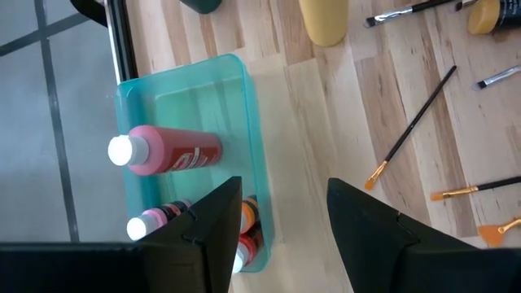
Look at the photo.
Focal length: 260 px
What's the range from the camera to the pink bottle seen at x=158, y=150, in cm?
25.0

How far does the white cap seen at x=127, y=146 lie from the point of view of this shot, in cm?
22.9

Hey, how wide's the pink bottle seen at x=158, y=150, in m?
0.045

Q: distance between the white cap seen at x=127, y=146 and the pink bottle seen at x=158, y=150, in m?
0.029

